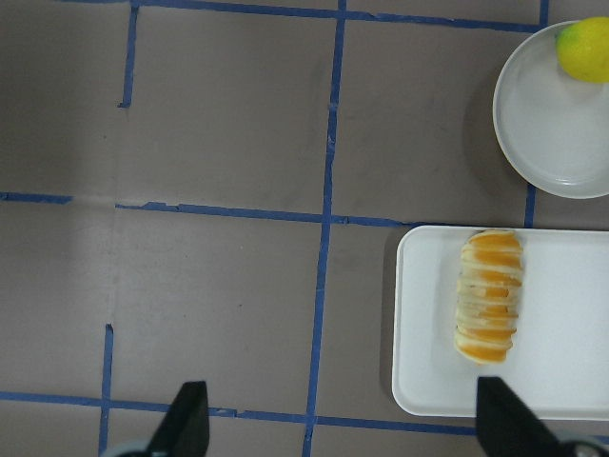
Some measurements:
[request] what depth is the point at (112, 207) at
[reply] 52.2 centimetres
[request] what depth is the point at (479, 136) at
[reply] 51.8 centimetres
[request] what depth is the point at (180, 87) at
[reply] 51.9 centimetres
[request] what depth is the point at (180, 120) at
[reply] 51.9 centimetres
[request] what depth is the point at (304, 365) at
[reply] 52.5 centimetres
